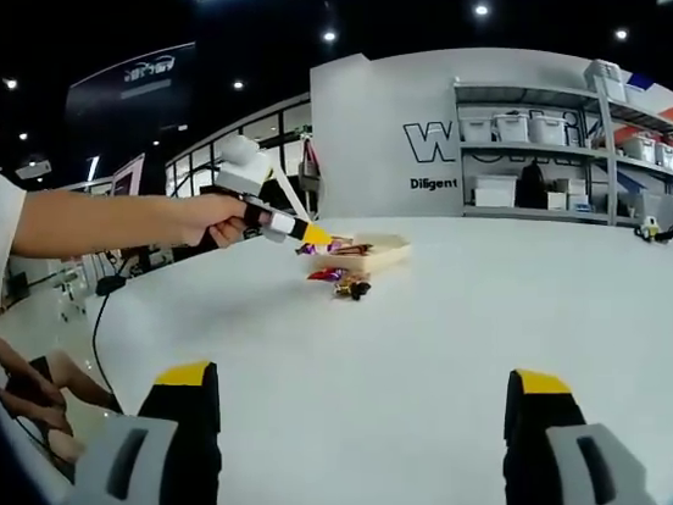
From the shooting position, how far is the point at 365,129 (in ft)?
8.52

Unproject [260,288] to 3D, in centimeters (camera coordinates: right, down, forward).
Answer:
(-12.7, 5.9, 41.4)

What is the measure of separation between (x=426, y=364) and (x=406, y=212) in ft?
8.68

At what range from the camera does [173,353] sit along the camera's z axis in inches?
8.99

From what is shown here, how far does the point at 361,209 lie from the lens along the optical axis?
2.84 m

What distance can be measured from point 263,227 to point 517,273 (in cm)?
38.8

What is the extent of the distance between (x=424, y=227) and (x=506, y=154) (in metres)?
2.01

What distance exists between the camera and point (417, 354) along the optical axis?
20.6 cm

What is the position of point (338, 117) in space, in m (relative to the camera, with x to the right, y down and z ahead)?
(-0.003, -1.543, 2.667)

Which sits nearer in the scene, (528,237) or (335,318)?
(335,318)

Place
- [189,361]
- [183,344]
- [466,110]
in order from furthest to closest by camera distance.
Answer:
[466,110], [183,344], [189,361]

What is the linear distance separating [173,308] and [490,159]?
2735mm

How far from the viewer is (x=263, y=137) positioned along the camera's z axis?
380.5 cm

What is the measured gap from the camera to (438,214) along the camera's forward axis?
255.5 centimetres

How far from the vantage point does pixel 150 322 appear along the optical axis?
0.985ft

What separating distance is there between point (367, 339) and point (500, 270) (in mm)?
281

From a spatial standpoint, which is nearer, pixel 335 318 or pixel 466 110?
pixel 335 318

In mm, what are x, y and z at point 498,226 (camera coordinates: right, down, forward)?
(551, -92, 755)

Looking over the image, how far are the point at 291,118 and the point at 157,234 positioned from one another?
152.45 inches

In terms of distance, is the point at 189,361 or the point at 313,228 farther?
the point at 313,228

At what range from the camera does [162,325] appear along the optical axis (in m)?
0.30

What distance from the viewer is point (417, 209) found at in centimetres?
263.6

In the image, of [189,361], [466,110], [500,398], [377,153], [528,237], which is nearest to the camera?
[500,398]
